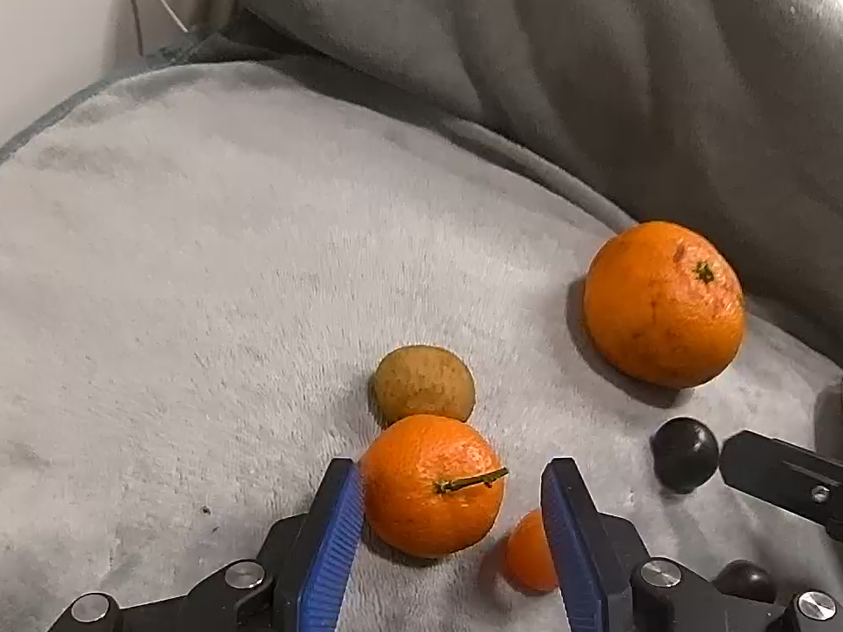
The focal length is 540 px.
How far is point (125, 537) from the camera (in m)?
0.10
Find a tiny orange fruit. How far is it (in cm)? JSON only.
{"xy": [527, 551], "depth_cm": 13.3}
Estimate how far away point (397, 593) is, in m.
0.12
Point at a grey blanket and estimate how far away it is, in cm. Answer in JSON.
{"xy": [117, 297], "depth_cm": 14.2}
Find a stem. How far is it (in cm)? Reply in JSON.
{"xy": [434, 484], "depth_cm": 12.2}
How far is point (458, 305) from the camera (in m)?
0.20
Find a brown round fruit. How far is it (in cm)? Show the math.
Position in the image: (423, 384)
Edges: (369, 388), (474, 380)
Size in pixels = sqrt((474 - 369)^2 + (388 - 380)^2) = 105 px
True size: about 3.1 cm
Distance from the camera = focal length * true size / size in pixels = 540 * 3.1 / 105 = 15.9 cm
